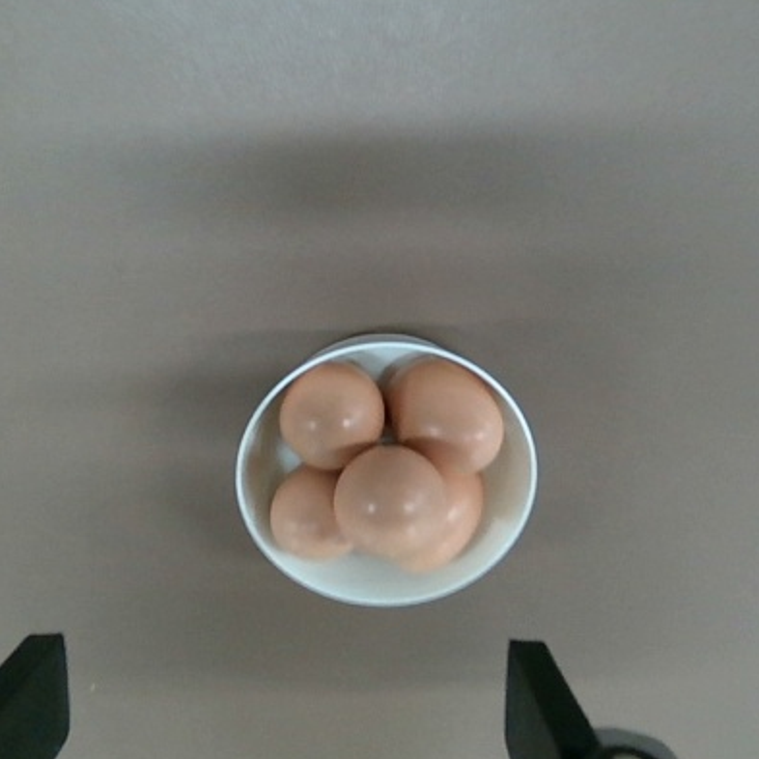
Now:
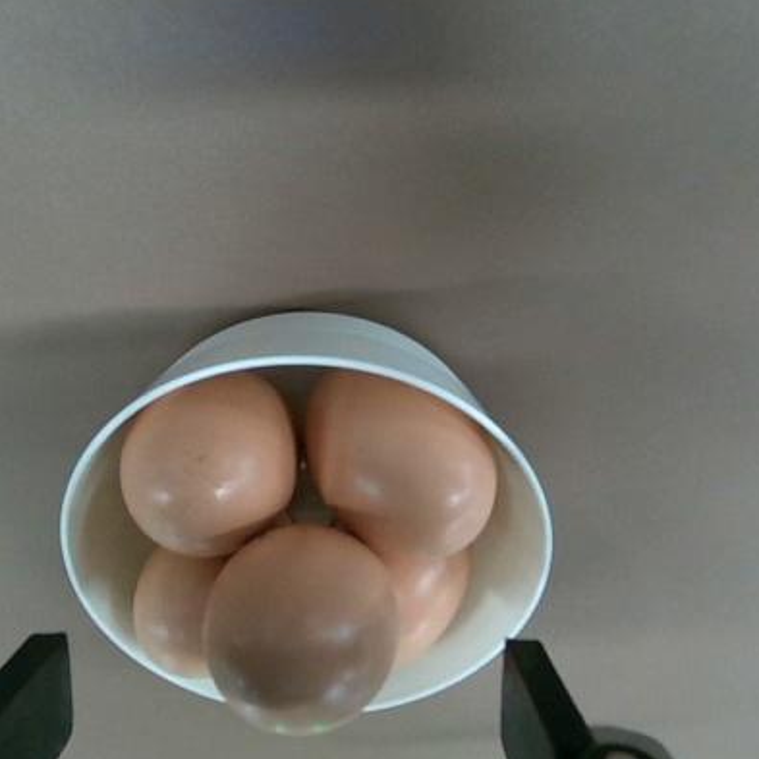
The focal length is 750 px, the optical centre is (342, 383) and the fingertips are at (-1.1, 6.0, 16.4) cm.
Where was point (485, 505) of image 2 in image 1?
[497, 440]
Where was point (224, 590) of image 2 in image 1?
[346, 478]
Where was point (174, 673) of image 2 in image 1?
[298, 556]
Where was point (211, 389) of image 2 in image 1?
[339, 366]
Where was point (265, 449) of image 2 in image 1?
[370, 402]
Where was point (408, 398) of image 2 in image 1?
[455, 375]
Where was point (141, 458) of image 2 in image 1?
[298, 404]
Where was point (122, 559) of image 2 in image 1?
[262, 489]
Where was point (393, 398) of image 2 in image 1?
[445, 375]
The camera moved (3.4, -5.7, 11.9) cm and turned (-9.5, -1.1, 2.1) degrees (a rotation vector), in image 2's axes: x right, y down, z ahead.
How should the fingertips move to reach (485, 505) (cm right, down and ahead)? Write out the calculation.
Same point in image 1: (497, 440)
Lens distortion: small
With the camera's turn undone = (497, 440) rotated by (9.5, 1.1, -2.1) degrees = (512, 309)
Shift in y = 309 - 505 = -196 px
Pixels from centre = 309 - 383 = -74 px
Depth = (focal length * move down - pixels from centre * move ahead) / shift = (750 * (-5.7) - (-74) * 11.9) / (-196) = (-4275 - (-880.6)) / (-196) = -3394.4 / (-196) = 17.3 cm
Right of the camera = (x - centre x) * depth / focal length = (485 - 342) * 17.3 / 750 = 3.3 cm
Down from the camera = (y - centre y) * depth / focal length = (505 - 383) * 17.3 / 750 = 2.8 cm
From the fingertips = (right, down, depth) - fingertips = (3.3, 2.8, 17.3) - (-1.1, 6.0, 16.4) = (4.4, -3.2, 0.9) cm
Is that point where the fingertips would close? no
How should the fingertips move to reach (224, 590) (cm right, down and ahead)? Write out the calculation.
Same point in image 1: (346, 478)
Lens distortion: small
With the camera's turn undone = (346, 478) rotated by (9.5, 1.1, -2.1) degrees = (362, 353)
Shift in y = 353 - 590 = -237 px
Pixels from centre = 353 - 383 = -30 px
Depth = (focal length * move down - pixels from centre * move ahead) / shift = (750 * (-5.7) - (-30) * 11.9) / (-237) = (-4275 - (-357)) / (-237) = -3918 / (-237) = 16.5 cm
Right of the camera = (x - centre x) * depth / focal length = (224 - 342) * 16.5 / 750 = -2.6 cm
Down from the camera = (y - centre y) * depth / focal length = (590 - 383) * 16.5 / 750 = 4.6 cm
From the fingertips = (right, down, depth) - fingertips = (-2.6, 4.6, 16.5) - (-1.1, 6.0, 16.4) = (-1.5, -1.4, 0.1) cm
Is that point where the fingertips would close? maybe
